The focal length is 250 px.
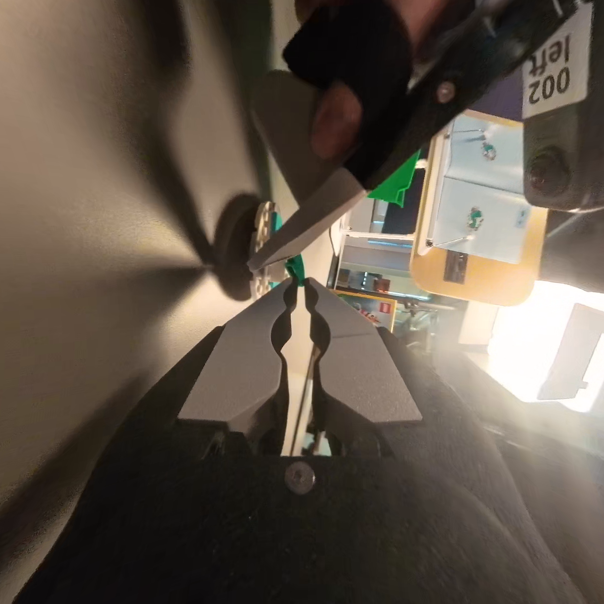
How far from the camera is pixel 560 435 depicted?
237.5 cm

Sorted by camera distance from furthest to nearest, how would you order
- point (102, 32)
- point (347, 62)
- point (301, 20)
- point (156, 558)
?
point (301, 20)
point (347, 62)
point (102, 32)
point (156, 558)

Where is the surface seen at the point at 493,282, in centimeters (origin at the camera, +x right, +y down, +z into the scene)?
(34.4, -3.5, 45.6)

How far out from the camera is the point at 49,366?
63 millimetres

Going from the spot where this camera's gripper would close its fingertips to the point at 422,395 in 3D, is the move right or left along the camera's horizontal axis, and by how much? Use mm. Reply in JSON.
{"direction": "right", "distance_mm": 34}

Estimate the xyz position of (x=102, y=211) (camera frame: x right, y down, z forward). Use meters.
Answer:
(-0.054, -0.025, 0.069)

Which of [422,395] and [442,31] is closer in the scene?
[422,395]

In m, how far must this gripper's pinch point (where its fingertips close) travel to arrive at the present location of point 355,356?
0.079

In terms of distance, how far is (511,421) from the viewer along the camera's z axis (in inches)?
118.27

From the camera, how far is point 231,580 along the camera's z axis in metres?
0.038

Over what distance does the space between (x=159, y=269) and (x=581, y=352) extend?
618mm

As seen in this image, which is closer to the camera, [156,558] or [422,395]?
[156,558]

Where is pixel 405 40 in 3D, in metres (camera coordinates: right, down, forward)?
(0.033, -0.082, 0.080)

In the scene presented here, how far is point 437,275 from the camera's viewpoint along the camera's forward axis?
451mm

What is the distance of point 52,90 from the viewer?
5.5cm

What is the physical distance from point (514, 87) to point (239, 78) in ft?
2.348

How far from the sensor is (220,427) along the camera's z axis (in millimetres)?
63

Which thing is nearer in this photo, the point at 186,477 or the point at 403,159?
the point at 186,477

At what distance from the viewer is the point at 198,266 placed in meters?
0.112

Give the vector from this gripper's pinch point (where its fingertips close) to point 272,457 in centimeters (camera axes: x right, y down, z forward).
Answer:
(-0.6, 4.6, -10.0)

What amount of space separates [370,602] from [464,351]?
2.612 ft

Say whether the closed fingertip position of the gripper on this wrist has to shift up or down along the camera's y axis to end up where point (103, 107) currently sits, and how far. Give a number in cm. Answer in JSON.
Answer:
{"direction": "up", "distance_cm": 3.6}

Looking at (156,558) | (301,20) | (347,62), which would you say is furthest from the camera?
(301,20)

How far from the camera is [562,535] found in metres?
2.539

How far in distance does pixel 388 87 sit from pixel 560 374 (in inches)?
22.22

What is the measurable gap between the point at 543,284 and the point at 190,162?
617mm
